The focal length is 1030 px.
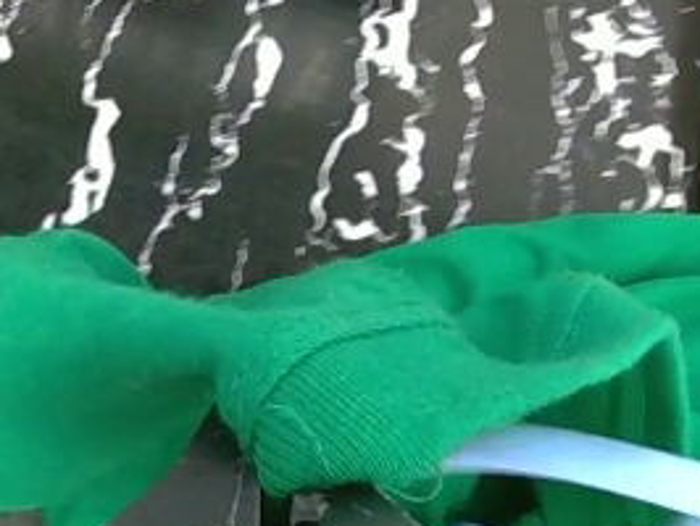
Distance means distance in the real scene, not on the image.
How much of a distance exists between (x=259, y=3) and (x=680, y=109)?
0.202 m

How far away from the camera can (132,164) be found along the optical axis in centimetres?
39.7

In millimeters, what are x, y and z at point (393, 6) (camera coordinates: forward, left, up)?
(450, -18, 111)

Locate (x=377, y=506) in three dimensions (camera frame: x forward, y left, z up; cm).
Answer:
(10.3, -0.3, -2.5)

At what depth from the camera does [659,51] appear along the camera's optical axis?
488 mm

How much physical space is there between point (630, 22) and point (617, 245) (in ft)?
0.425

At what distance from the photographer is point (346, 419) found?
0.359 feet

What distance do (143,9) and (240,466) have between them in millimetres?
334

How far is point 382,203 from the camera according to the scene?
0.427 metres

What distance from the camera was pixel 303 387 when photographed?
0.111m

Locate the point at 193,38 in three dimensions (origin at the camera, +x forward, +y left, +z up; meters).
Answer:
(0.417, 0.064, 0.092)

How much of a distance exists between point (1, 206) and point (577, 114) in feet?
0.828

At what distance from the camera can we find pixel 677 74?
19.22 inches

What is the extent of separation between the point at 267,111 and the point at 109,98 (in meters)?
0.064

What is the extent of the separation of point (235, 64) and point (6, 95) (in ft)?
0.302

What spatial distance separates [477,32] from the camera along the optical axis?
0.459 metres

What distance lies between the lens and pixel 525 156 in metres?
0.453

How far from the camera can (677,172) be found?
0.476 m
